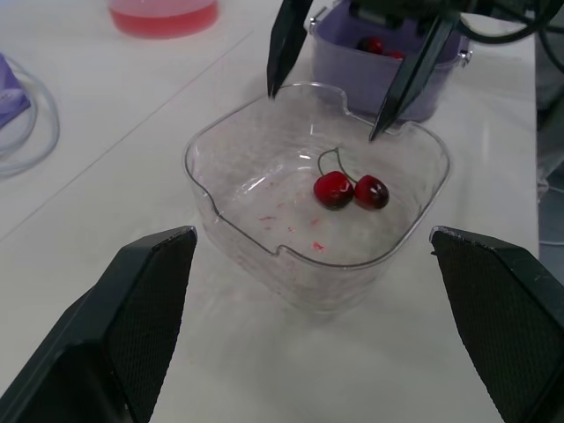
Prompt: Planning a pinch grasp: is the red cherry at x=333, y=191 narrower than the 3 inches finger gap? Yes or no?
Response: Yes.

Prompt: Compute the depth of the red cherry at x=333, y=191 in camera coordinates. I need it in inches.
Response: About 11.2 inches.

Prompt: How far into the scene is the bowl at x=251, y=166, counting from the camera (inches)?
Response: About 12.4 inches.

